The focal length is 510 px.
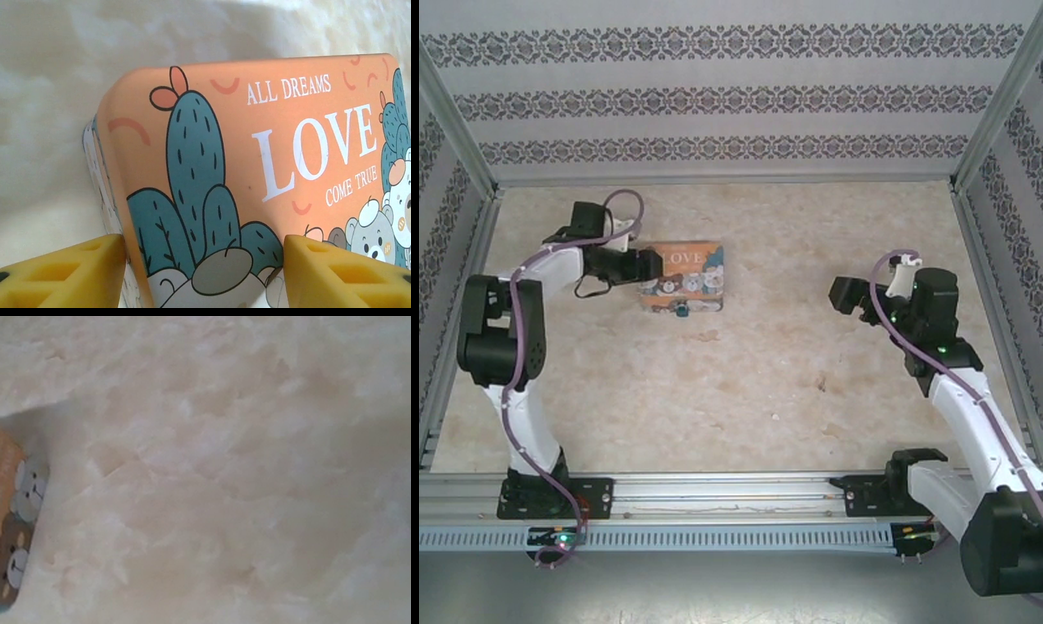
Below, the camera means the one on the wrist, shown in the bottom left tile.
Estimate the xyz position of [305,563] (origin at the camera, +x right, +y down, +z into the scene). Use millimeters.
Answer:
(54, 51, 279)

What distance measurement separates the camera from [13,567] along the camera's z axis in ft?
1.170

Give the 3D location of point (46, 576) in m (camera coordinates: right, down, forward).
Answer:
(-0.115, 0.077, 0.355)

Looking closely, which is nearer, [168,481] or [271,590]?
[271,590]

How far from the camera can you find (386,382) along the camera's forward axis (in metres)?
0.312

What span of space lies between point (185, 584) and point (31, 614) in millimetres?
122

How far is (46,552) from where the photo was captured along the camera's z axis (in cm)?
36.6

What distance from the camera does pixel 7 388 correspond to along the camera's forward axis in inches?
19.66

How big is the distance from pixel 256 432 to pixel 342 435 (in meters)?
0.056

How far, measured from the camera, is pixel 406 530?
0.265 metres

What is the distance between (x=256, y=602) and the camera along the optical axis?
0.918 ft

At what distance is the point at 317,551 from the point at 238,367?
6.08 inches

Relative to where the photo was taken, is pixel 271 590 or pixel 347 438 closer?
pixel 271 590

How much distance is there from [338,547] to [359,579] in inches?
0.80

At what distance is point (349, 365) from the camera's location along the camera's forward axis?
0.330 m

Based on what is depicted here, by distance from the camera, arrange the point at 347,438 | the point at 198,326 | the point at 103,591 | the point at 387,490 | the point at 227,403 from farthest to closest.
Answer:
the point at 198,326 > the point at 227,403 > the point at 103,591 > the point at 347,438 > the point at 387,490

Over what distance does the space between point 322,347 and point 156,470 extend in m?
0.140

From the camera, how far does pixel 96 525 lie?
1.175 ft

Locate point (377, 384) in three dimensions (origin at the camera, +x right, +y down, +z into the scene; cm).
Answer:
(10.3, -5.2, 31.4)

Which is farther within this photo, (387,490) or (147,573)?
(147,573)

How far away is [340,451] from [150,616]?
0.150 meters

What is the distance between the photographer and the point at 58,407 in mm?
445

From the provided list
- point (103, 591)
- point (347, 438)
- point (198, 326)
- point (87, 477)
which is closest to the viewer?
point (347, 438)
